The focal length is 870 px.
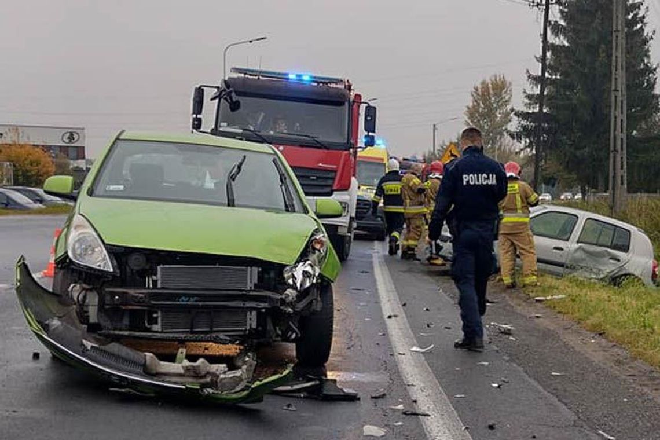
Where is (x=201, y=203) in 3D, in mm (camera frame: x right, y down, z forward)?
(-944, -121, 6379)

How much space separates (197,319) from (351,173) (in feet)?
29.1

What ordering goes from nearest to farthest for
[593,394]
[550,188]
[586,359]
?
[593,394] → [586,359] → [550,188]

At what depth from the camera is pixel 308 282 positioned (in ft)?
18.3

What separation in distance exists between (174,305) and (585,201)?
3100 centimetres

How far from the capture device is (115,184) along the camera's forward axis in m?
6.50

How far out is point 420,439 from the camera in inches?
187

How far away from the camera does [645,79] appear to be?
171ft

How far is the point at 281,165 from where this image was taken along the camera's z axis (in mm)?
7410

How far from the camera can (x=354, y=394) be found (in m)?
5.57

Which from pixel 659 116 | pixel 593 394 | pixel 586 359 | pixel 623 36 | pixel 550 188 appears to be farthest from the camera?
pixel 550 188

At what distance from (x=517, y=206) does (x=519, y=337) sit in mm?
3877

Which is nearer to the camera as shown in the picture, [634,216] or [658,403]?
[658,403]

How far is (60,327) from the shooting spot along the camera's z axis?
5148 mm

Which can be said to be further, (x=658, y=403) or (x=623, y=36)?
(x=623, y=36)

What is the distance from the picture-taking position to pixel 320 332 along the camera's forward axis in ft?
20.1

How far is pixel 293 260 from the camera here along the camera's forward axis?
5.51m

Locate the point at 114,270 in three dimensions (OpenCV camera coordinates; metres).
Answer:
(-1.29, 0.30, 5.20)

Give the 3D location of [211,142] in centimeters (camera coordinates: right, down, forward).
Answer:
(-100, -66, 729)

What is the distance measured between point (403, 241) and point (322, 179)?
356 cm

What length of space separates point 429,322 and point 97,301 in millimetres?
4452

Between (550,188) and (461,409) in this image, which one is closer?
(461,409)

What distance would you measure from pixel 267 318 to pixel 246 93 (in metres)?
9.00
